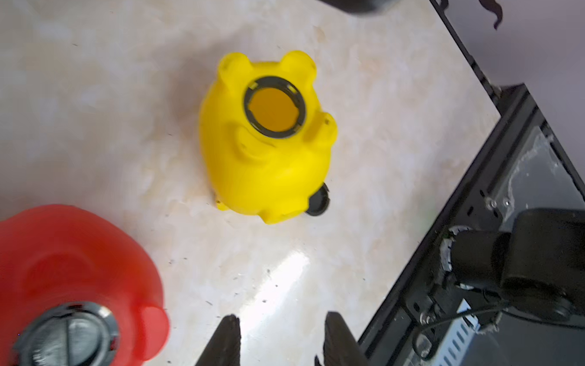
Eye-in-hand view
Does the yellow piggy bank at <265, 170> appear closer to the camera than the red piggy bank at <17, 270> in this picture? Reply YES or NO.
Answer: NO
